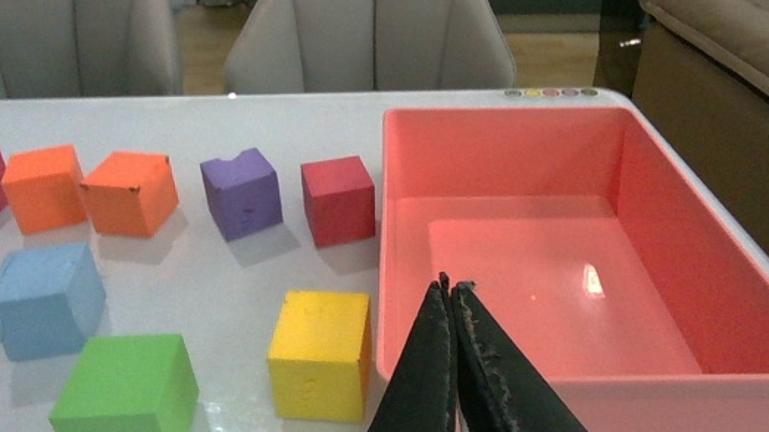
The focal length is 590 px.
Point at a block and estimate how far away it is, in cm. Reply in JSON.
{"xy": [124, 409], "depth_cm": 33.7}
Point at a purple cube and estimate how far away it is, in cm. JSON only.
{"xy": [241, 185], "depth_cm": 54.7}
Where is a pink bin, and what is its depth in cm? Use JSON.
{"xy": [599, 254], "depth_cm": 54.2}
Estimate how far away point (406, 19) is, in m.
1.026
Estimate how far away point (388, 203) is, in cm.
46.9
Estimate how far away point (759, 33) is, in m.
1.252
